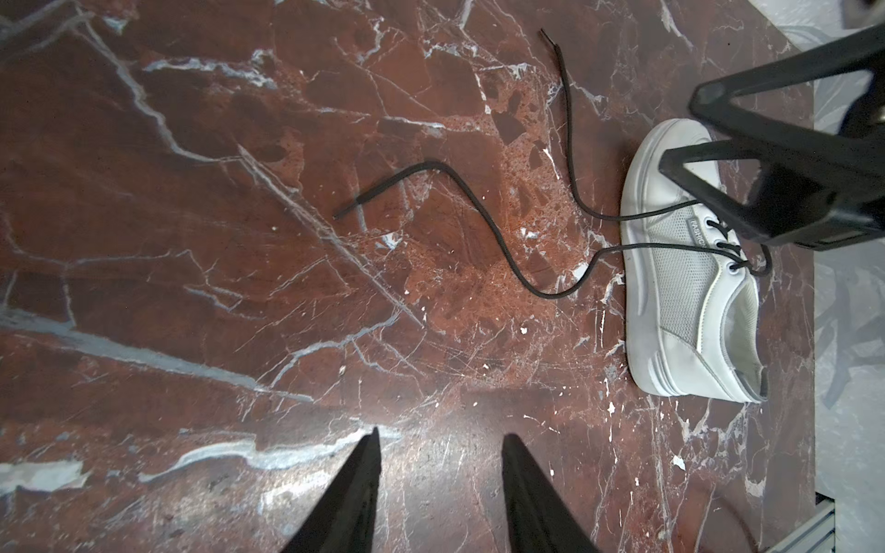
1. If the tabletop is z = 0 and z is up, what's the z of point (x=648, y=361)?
Its height is 2.1cm.
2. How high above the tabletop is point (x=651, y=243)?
Its height is 3.0cm.
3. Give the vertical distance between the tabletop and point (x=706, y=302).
It's 6.3cm up.
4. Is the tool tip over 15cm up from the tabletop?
No
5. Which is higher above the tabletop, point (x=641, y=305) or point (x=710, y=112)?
Point (x=710, y=112) is higher.
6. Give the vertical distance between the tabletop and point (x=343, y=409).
It's 0.0cm up.
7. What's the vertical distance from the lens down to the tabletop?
It's 19.2cm up.
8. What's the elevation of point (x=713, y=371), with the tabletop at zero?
It's 6.6cm up.
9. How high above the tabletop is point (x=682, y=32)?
Its height is 0.0cm.
